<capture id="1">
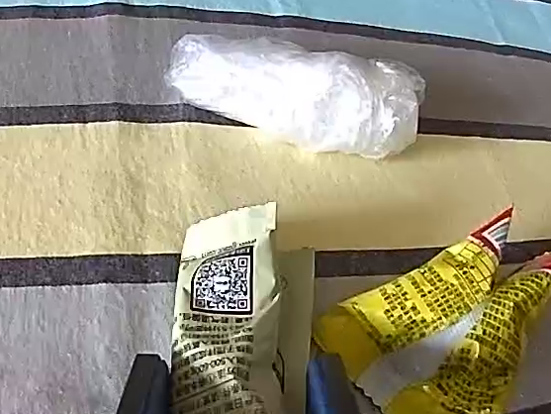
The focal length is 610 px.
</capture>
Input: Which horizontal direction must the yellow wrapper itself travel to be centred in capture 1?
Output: left
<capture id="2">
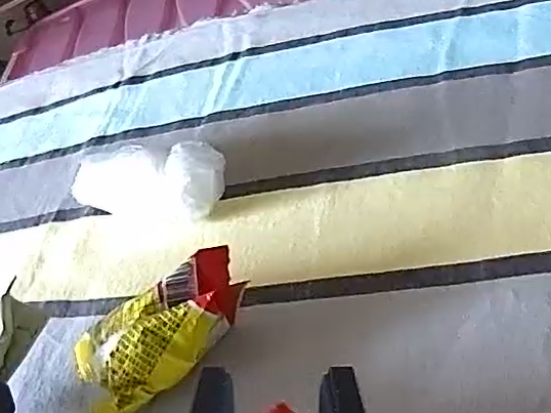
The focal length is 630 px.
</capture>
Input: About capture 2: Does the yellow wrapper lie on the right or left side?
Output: left
